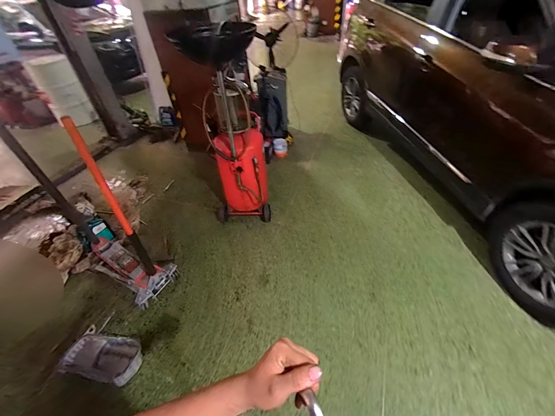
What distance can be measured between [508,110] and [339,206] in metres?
1.44

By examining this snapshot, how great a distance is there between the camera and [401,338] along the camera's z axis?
146.3 centimetres

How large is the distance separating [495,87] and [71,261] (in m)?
3.31

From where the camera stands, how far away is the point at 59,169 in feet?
7.43

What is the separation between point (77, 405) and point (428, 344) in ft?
6.01

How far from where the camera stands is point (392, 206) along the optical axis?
2.20 meters

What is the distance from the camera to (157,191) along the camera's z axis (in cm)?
230.0

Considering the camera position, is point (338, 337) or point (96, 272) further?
point (96, 272)

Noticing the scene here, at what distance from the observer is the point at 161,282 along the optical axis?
1622 mm

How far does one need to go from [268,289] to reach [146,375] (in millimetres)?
775

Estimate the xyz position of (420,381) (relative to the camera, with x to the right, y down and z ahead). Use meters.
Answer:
(0.706, 0.857, 1.322)

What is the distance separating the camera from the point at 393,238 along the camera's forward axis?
1.96 metres

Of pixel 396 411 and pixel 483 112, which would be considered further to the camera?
pixel 483 112

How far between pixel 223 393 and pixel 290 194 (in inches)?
79.59

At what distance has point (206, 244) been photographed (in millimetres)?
1953

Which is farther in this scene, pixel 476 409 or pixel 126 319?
pixel 126 319

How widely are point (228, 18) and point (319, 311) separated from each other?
2464mm

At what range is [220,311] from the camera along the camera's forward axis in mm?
1584

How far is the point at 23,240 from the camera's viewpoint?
1957 millimetres

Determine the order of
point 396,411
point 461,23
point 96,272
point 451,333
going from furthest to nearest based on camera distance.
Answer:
1. point 461,23
2. point 96,272
3. point 451,333
4. point 396,411

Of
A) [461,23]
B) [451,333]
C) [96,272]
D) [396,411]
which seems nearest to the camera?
[396,411]

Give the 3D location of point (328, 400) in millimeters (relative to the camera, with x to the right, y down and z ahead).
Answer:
(244, 925, 1291)

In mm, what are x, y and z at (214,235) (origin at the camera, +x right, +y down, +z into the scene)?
(-475, 210, 2013)
